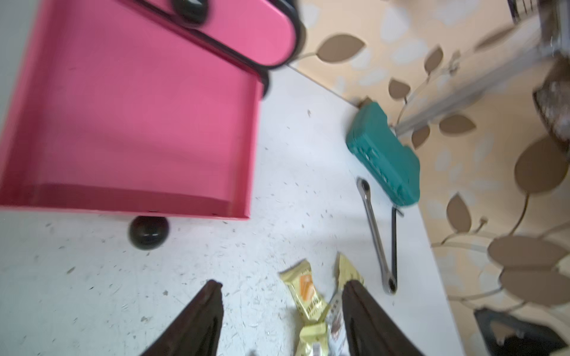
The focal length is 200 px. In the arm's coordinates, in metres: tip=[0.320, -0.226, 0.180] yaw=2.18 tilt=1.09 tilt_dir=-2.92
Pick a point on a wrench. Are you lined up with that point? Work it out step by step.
Wrench: pixel (389, 281)
Going straight down, the gripper lands at: (194, 291)
Gap right in the image ≈ 0.364 m
Gap up in the image ≈ 0.015 m
Image right, in the arm's axes = (cos(yaw), sin(yaw)) = (cos(2.18), sin(2.18)) = (-0.572, 0.820)
Image up, in the arm's axes = (-sin(yaw), cos(yaw)) = (-0.820, -0.572)
Move = gap right · image right + gap up · image up = 0.364 · (-0.572, 0.820) + 0.015 · (-0.820, -0.572) = (-0.221, 0.290) m
Goal = tip + move = (0.320, -0.226) + (-0.221, 0.290) = (0.099, 0.064) m
Distance to move = √((-0.221)² + 0.290²) = 0.365 m
Lined up (within 0.02 m)? 0.365 ≥ 0.02, so no
